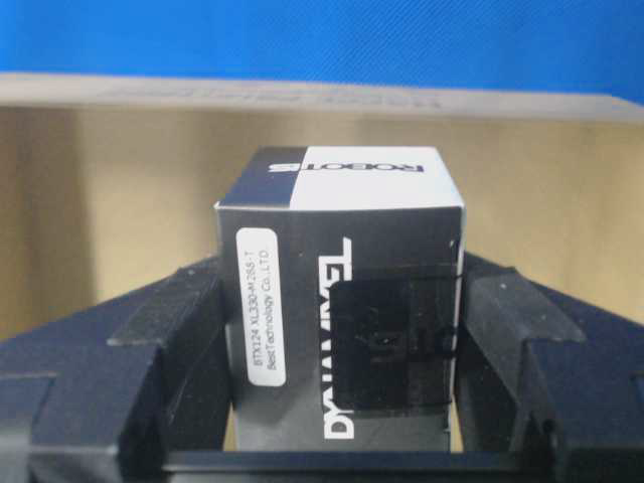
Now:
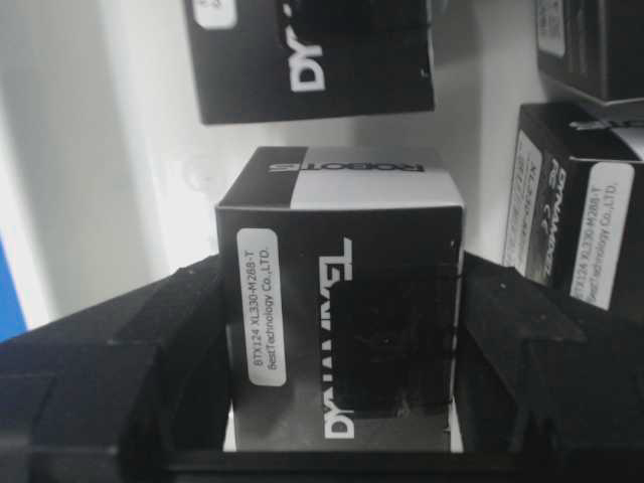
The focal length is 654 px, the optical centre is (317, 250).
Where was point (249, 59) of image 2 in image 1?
out of view
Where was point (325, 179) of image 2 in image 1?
moved
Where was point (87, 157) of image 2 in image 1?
out of view
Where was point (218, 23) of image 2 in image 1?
out of view
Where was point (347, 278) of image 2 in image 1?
moved
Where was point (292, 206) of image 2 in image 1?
moved
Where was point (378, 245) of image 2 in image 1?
moved
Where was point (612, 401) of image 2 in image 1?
on the gripper
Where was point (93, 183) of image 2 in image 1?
out of view
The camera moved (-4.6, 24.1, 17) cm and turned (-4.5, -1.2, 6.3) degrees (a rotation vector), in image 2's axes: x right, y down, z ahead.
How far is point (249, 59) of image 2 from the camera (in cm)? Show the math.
Same point in image 1: out of view, so can't triangulate
Estimated depth ~ 12.4 cm
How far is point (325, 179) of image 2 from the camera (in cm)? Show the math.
Same point in image 1: it moved, so can't triangulate
Estimated depth ~ 13.0 cm
